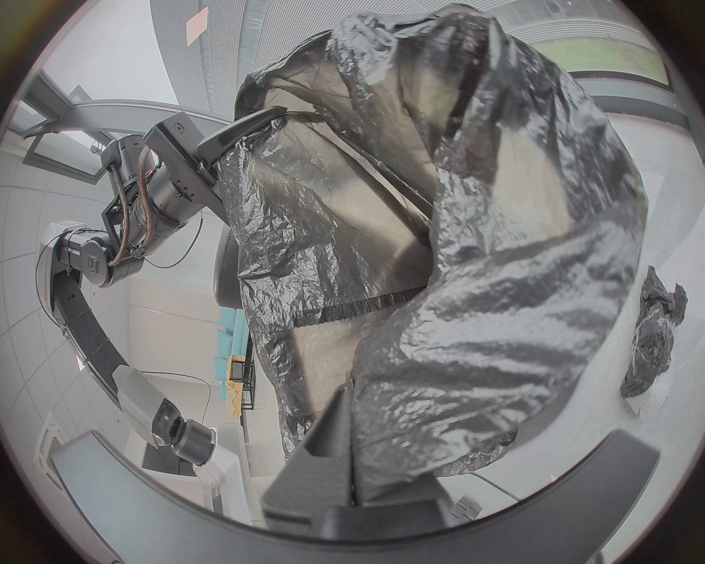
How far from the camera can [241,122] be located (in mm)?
94

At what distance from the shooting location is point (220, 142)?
97mm

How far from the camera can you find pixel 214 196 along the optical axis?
0.387 ft

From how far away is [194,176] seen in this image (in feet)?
0.330

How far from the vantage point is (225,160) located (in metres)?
0.101

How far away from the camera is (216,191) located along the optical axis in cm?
11.7

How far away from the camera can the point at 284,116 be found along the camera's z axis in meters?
0.102

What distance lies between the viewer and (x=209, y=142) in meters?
0.096

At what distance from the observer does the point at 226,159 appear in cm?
10.1
